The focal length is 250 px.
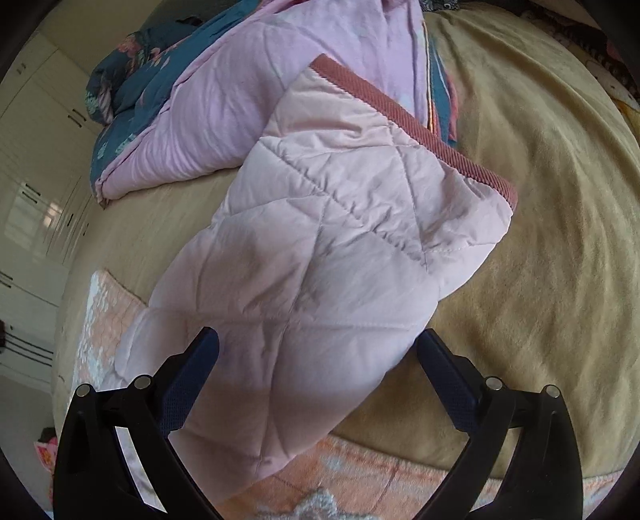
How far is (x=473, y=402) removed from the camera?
53mm

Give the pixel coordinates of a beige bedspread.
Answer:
(539, 239)

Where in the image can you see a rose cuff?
[412, 124]

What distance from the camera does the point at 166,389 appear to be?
0.197ft

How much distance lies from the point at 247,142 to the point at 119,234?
13.76 inches

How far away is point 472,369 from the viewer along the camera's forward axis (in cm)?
6.6

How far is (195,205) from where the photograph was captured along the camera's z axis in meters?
0.210

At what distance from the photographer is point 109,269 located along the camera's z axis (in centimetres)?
30.3

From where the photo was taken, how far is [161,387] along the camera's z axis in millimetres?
61

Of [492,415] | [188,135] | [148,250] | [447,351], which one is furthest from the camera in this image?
[148,250]

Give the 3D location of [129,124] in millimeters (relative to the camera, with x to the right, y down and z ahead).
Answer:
(-344, -252, 293)

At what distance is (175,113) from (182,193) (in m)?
0.093

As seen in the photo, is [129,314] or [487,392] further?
[129,314]

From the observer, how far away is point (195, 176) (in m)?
0.230

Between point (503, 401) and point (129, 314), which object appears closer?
point (503, 401)

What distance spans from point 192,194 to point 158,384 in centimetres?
21.4

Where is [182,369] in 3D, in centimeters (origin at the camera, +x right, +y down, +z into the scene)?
(-4.8, 3.8, 7.2)

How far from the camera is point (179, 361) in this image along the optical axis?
0.246 ft

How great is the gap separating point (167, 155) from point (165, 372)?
0.826 ft
